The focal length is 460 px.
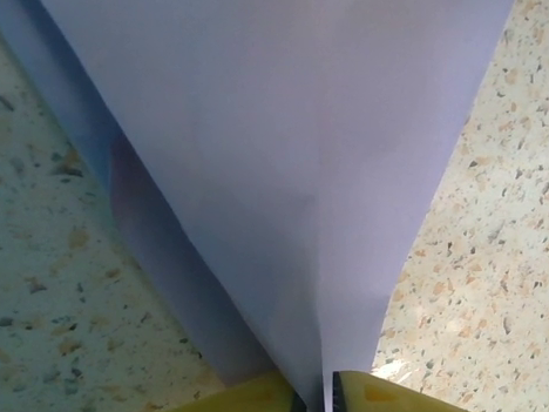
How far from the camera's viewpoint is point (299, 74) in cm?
8.1

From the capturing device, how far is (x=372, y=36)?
84 millimetres

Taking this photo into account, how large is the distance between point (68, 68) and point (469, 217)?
0.089m

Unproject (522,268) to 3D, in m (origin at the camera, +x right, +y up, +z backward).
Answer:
(0.069, -0.017, -0.120)

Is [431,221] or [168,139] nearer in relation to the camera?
[168,139]

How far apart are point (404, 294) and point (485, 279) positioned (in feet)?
0.087

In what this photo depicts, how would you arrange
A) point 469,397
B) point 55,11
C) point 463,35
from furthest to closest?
point 469,397, point 463,35, point 55,11

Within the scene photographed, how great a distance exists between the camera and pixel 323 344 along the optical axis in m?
0.099

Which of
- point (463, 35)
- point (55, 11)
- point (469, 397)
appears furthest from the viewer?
point (469, 397)

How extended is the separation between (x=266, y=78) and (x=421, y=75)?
0.033m

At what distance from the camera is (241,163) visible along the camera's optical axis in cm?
8.2

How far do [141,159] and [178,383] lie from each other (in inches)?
1.72

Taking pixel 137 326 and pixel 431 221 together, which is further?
pixel 431 221

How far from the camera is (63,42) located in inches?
2.68

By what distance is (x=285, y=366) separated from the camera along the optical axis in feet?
0.303

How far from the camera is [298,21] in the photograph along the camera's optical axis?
7.9cm

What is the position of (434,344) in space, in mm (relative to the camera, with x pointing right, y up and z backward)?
(41, -36, -114)

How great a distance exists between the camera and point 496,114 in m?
0.103

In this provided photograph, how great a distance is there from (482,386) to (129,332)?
0.333ft

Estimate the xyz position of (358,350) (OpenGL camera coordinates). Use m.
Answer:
(0.020, -0.034, -0.104)

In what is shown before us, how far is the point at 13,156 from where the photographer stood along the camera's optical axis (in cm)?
6.9

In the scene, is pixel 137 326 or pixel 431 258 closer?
pixel 137 326

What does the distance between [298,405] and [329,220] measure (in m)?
0.035
